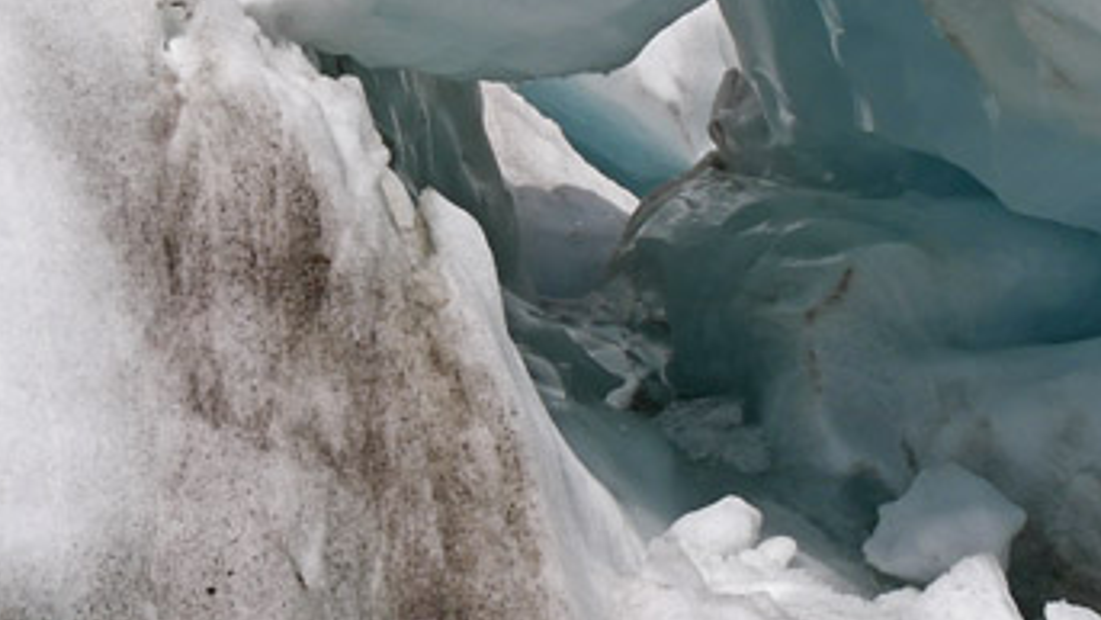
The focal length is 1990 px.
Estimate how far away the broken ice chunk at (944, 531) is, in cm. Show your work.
Edges: (875, 523), (1025, 523)
True size ~ 19.1 cm
Size in pixels = 1025 - 875 = 150 px
Depth = focal length * true size / size in pixels = 1990 * 19.1 / 150 = 253.4 cm
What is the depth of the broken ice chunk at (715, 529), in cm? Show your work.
Edges: (680, 547), (762, 513)
True size ~ 11.0 cm
Size in pixels = sqrt((762 - 680)**2 + (547 - 513)**2) = 89 px
Depth = focal length * true size / size in pixels = 1990 * 11.0 / 89 = 246.0 cm
